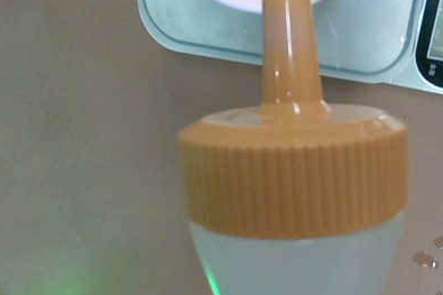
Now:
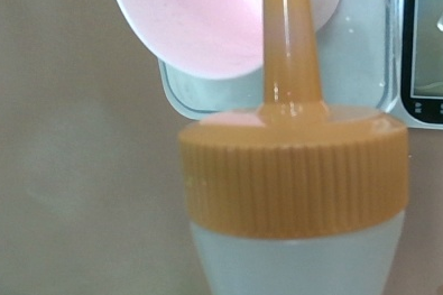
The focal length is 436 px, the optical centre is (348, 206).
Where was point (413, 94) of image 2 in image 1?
[429, 55]
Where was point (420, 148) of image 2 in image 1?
[420, 112]
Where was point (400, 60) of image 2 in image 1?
[423, 14]
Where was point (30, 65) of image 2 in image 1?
out of view
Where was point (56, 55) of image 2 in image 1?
out of view
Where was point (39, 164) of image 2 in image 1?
out of view
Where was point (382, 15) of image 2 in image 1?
out of view
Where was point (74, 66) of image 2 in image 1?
out of view
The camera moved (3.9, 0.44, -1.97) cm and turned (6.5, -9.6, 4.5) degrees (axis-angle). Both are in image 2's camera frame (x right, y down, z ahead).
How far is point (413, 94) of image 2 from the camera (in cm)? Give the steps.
Same point in image 1: (429, 55)
Lens distortion: small
Without the rotation = (429, 55) rotated by (-6.5, 9.6, -4.5) degrees = (493, 95)
Shift in x = 493 - 413 = 80 px
Pixels from centre = 493 - 348 = 145 px
Depth = (focal length * move right - pixels from centre * move ahead) / shift = (436 * 3.9 - 145 * (-1.97)) / 80 = (1700.4 - (-285.65)) / 80 = 1986.05 / 80 = 24.8 cm
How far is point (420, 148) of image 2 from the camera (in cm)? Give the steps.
Same point in image 1: (420, 112)
Lens distortion: small
Without the rotation = (420, 112) rotated by (-6.5, 9.6, -4.5) degrees = (490, 152)
Shift in x = 490 - 420 = 70 px
Pixels from centre = 490 - 348 = 142 px
Depth = (focal length * move right - pixels from centre * move ahead) / shift = (436 * 3.9 - 142 * (-1.97)) / 70 = (1700.4 - (-279.74)) / 70 = 1980.14 / 70 = 28.3 cm
